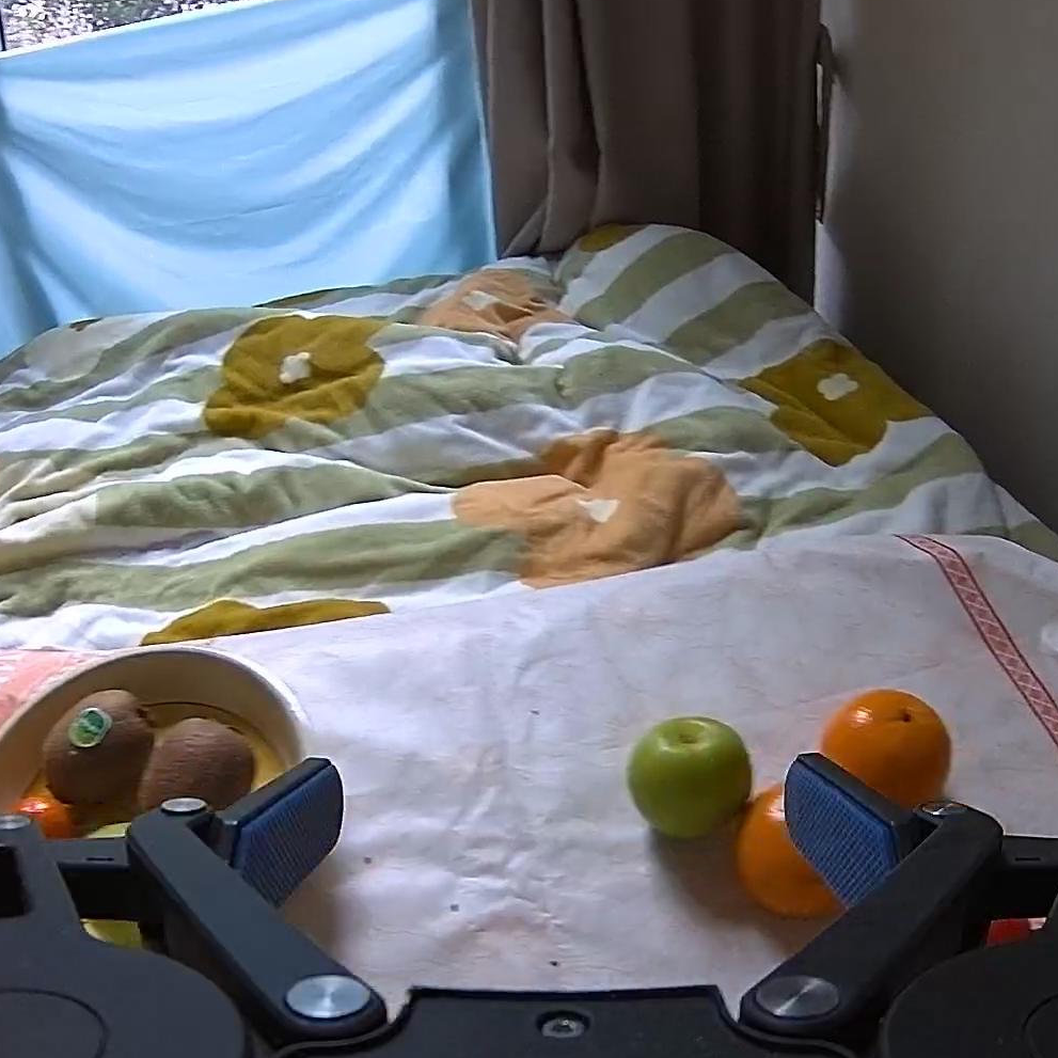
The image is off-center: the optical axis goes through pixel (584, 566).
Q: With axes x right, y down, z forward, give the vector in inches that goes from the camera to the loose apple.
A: (1.9, 2.9, 12.3)
